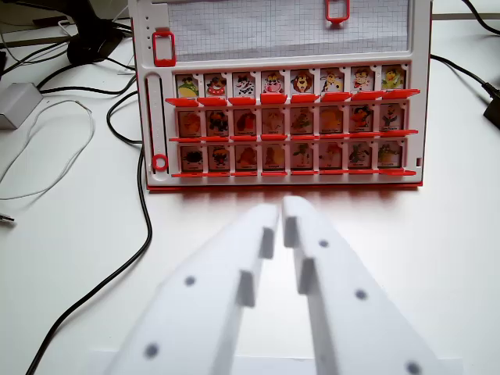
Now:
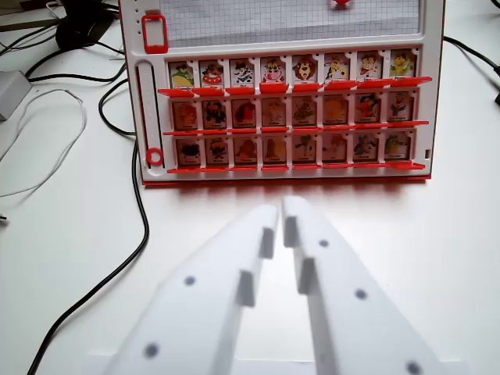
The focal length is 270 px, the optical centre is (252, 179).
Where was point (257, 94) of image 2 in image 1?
[257, 104]
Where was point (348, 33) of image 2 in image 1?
[342, 50]
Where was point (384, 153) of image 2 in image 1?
[378, 161]
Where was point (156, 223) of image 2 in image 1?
[159, 226]
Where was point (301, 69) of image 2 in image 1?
[299, 82]
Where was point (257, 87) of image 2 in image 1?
[258, 98]
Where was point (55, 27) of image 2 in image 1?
[66, 44]
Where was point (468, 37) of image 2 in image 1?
[457, 56]
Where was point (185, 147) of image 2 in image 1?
[189, 154]
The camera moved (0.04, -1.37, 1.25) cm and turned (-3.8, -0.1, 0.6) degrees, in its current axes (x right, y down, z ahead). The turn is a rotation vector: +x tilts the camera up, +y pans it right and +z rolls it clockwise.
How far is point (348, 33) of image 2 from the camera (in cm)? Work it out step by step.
Same point in image 1: (342, 50)
Lens distortion: small
Without the rotation = (342, 50) rotated by (3.8, 0.1, -0.6) degrees = (344, 26)
Shift in y = 26 − 33 = -7 px, too small to triangulate
Depth by eye ≈ 26.1 cm
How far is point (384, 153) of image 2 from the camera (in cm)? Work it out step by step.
Same point in image 1: (378, 161)
Lens distortion: small
Without the rotation = (378, 161) rotated by (3.8, 0.1, -0.6) degrees = (379, 142)
Shift in y = 142 − 153 = -11 px
Pixels from centre = 142 − 179 = -37 px
Depth = (focal length × move down − pixels from centre × move ahead) / shift = (270 × (-1.37) − (-37) × 1.25) / (-11) = (-369.9 − (-46.25)) / (-11) = -323.65 / (-11) = 29.4 cm
